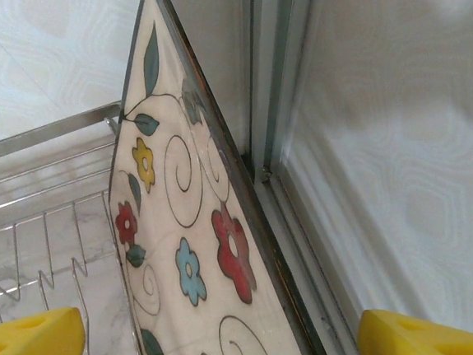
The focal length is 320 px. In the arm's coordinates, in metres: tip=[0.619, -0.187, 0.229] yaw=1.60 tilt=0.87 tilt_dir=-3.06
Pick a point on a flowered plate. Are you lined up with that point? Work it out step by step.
Flowered plate: at (194, 255)
Spot straight below the gripper: (227, 333)
Offset right in the picture ≈ -0.016 m
Offset up in the picture ≈ 0.036 m
Picture right, in the arm's axes = (cos(yaw), sin(yaw)) = (cos(1.60), sin(1.60)) = (-0.029, 1.000)
Picture up, in the arm's axes = (-sin(yaw), cos(yaw)) = (-1.000, -0.029)
Move = offset right × picture right + offset up × picture up = -0.016 × (-0.029, 1.000) + 0.036 × (-1.000, -0.029) = (-0.036, -0.017) m
Target = tip + move = (0.619, -0.187) + (-0.036, -0.017) = (0.583, -0.204) m
Distance to move = √((-0.036)² + (-0.017)²) = 0.040 m
Lined up (within 0.02 m)? 0.040 ≥ 0.02, so no
